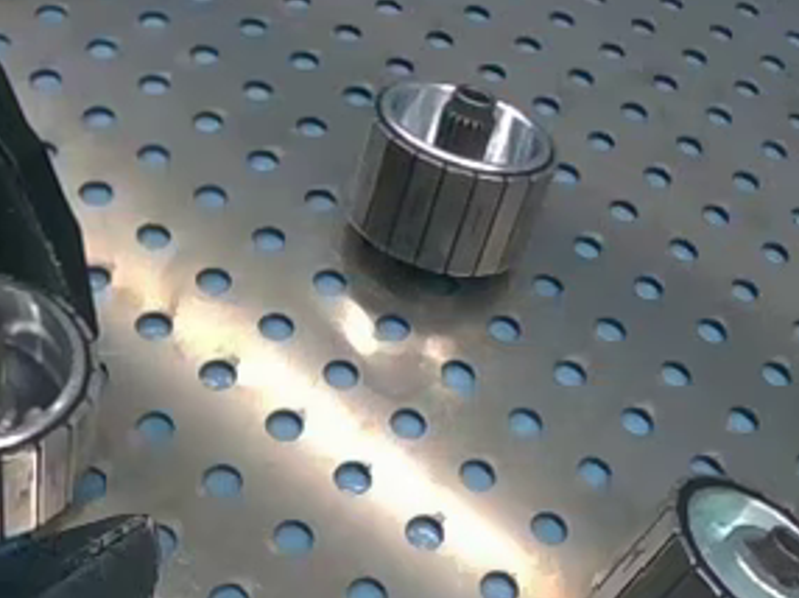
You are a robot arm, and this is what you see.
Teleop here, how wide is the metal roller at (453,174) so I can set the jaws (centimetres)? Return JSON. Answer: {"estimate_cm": 3.5}
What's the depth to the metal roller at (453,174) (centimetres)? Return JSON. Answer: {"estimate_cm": 20.8}
